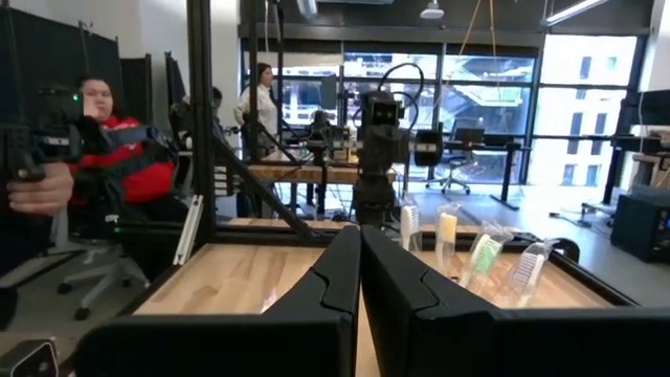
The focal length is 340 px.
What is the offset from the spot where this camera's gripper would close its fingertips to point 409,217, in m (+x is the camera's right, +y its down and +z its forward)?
(0.065, 0.013, 0.226)

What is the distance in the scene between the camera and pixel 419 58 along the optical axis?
4373 millimetres

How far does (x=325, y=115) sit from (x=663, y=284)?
2.531 metres

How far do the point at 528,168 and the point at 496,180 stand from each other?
1.747 feet

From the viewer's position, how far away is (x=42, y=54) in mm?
2329

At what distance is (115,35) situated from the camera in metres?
3.075

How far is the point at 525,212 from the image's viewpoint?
378.8 centimetres

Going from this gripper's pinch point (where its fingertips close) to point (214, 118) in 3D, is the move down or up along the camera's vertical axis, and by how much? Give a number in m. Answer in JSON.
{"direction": "up", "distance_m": 0.155}

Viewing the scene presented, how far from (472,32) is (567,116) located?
169.1cm

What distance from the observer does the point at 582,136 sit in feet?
14.452

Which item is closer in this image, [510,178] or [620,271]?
[620,271]

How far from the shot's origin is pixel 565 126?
4480 mm

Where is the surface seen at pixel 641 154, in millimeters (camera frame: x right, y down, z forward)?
(2881, -286, 3140)

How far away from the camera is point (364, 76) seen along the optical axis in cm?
443.1

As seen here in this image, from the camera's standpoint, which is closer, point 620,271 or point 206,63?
point 206,63

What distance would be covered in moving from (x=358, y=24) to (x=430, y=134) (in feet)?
13.659

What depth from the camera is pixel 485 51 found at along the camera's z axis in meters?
4.367

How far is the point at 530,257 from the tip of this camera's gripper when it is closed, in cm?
22.1

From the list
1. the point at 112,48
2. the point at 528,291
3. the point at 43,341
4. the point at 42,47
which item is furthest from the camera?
the point at 112,48

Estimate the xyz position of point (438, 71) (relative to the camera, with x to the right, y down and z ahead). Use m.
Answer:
(1.360, -1.470, 4.391)

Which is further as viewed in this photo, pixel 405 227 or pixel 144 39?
pixel 144 39

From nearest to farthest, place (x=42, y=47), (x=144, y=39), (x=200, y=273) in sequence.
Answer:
(x=200, y=273)
(x=42, y=47)
(x=144, y=39)

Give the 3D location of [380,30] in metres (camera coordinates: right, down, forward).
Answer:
(0.596, -1.940, 4.262)

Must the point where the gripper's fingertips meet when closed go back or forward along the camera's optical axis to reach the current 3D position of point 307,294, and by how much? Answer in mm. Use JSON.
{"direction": "back", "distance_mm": 45}

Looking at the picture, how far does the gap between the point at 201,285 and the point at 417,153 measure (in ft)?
1.368

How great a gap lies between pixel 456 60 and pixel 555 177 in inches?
82.46

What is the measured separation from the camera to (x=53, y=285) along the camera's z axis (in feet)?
7.012
